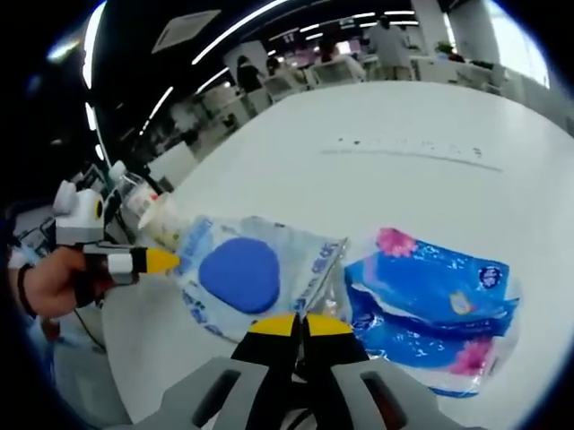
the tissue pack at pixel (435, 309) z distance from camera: 8.8 centimeters.
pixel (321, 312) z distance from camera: 11.9 centimeters.
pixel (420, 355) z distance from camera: 8.1 centimeters.
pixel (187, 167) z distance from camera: 163.0 centimeters.
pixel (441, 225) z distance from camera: 13.9 centimeters.
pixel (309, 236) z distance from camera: 17.2 centimeters.
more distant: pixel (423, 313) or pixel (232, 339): Pixel (232, 339).
